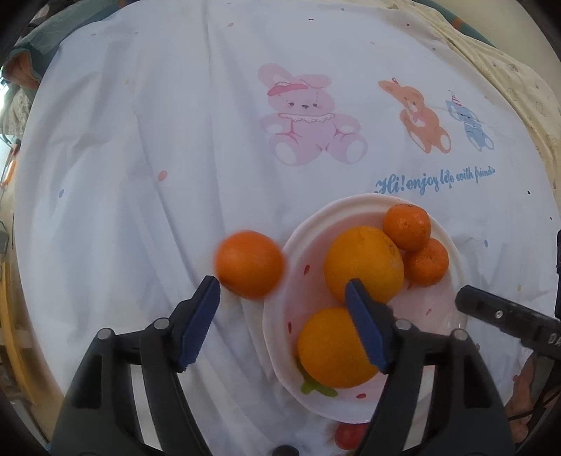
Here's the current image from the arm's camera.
Which one is closer up, the blurred mandarin or the white printed cloth?
blurred mandarin

I'd like the distance from the camera to the white plate. Report lengths in centimeters.
14.5

How far apart are the blurred mandarin at x=249, y=268 and the white plate at x=452, y=325 in real space, point to point, in centimeters?
20.2

Could you tell me whether the blurred mandarin would fit into a gap 2.6 cm wide? Reply YES or NO.
NO.

